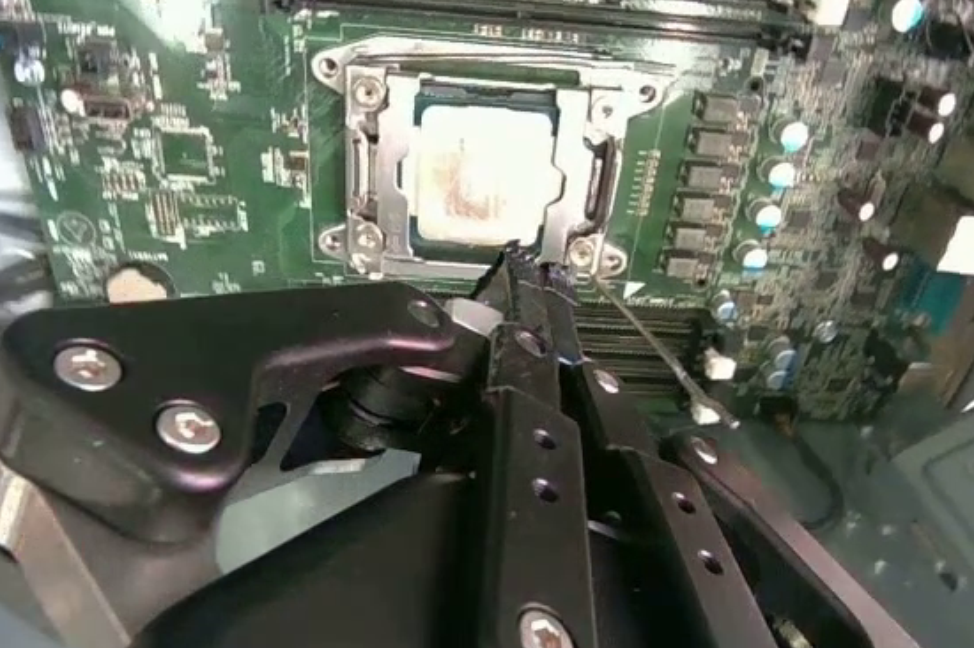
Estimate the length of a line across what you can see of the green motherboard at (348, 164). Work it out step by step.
Physical size ≈ 28.7 cm
Edge pixels: (27, 164), (946, 164)
Size in pixels = 946 − 27 = 919 px
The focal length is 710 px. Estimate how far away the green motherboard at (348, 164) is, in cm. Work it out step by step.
Depth = focal length × physical size / size in pixels = 710 × 28.7 / 919 = 22.2 cm
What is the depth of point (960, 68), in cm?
20.0
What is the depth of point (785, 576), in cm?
9.8
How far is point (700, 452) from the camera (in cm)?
11.6
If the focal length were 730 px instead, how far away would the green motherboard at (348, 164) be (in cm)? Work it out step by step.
Depth = focal length × physical size / size in pixels = 730 × 28.7 / 919 = 22.8 cm
